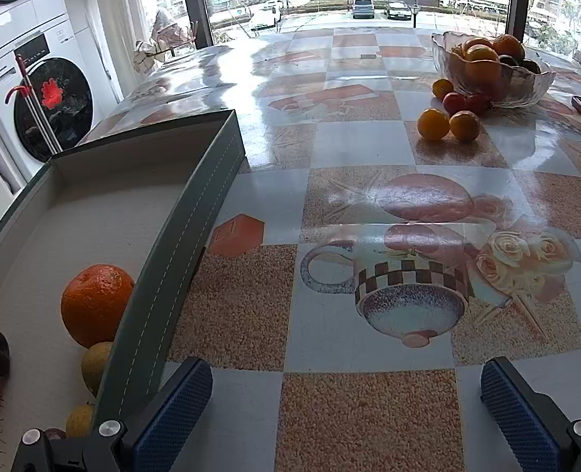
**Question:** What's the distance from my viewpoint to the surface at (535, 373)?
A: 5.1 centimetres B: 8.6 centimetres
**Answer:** B: 8.6 centimetres

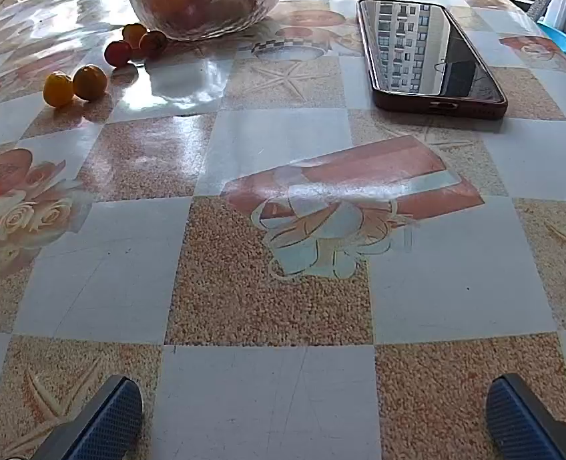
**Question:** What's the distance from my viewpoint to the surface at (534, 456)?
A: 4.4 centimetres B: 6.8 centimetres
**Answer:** B: 6.8 centimetres

